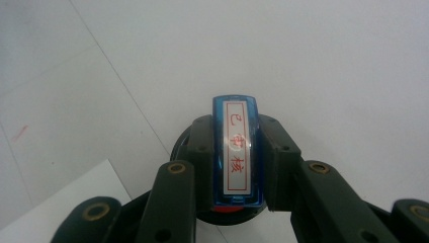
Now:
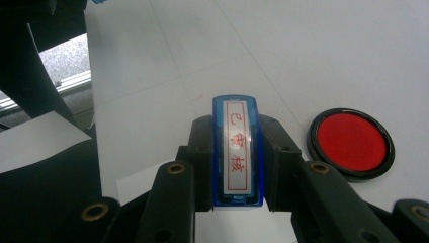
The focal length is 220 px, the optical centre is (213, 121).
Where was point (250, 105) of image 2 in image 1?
moved
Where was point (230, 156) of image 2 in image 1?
moved
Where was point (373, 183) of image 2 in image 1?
[259, 216]
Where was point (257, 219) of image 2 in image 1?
out of view
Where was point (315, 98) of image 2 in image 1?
[185, 101]
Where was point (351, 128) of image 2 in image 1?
hidden
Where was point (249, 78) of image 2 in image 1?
[95, 86]
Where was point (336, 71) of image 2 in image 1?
[213, 54]
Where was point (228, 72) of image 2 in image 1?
[65, 81]
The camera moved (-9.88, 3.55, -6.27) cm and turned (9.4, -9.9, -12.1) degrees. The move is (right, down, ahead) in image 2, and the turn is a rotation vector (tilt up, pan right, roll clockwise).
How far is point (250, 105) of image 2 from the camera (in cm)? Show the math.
Same point in image 1: it moved, so can't triangulate
Estimated depth ≈ 9.1 cm
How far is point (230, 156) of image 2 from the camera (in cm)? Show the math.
Same point in image 1: it moved, so can't triangulate
Estimated depth ≈ 8.3 cm
